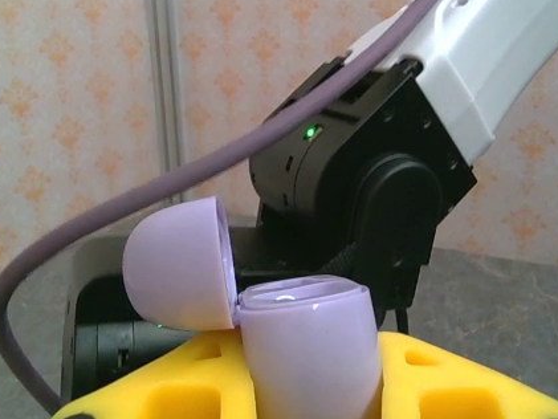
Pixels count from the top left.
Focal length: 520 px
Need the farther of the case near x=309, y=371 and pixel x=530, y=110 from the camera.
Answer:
Pixel x=530, y=110.
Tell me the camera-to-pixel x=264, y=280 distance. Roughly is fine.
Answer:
About 0.19 m.
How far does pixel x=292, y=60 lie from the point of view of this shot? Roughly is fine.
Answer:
About 0.83 m.
